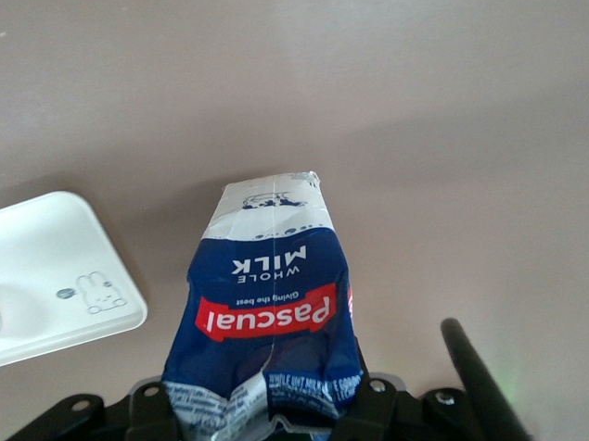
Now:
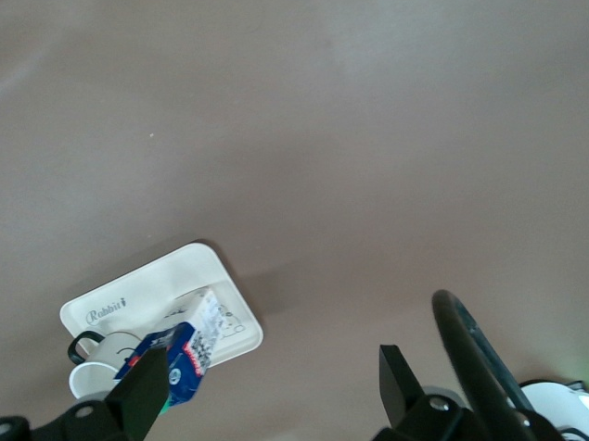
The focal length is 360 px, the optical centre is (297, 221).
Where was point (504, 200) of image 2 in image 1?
[444, 189]
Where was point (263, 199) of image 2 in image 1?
[155, 147]
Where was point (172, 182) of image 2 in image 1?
[32, 106]
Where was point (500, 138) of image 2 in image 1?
[450, 113]
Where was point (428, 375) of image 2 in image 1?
hidden
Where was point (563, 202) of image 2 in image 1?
[508, 200]
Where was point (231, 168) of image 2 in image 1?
[114, 100]
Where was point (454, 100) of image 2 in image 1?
[404, 56]
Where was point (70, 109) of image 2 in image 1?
out of view
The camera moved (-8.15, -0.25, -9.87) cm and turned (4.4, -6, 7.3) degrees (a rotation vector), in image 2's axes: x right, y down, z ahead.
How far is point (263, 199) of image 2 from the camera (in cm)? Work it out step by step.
Match in image 1: (155, 147)
Lens distortion: small
Corrected for the turn = (155, 147) rotated by (-4.4, 6, -7.3) degrees = (192, 193)
Parallax in x = 192 - 263 = -71 px
Pixels from centre = 192 - 297 = -105 px
Depth = (focal length × move right - pixels from centre × move ahead) / parallax = (360 × (-8.15) - (-105) × (-9.87)) / (-71) = (-2934 - 1036.35) / (-71) = -3970.35 / (-71) = 55.9 cm
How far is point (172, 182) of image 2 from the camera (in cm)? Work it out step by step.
Match in image 1: (32, 106)
Lens distortion: small
Corrected for the turn = (32, 106) rotated by (-4.4, 6, -7.3) degrees = (80, 172)
Parallax in x = 80 - 172 = -92 px
Pixels from centre = 80 - 297 = -217 px
Depth = (focal length × move right - pixels from centre × move ahead) / parallax = (360 × (-8.15) - (-217) × (-9.87)) / (-92) = (-2934 - 2141.79) / (-92) = -5075.79 / (-92) = 55.2 cm
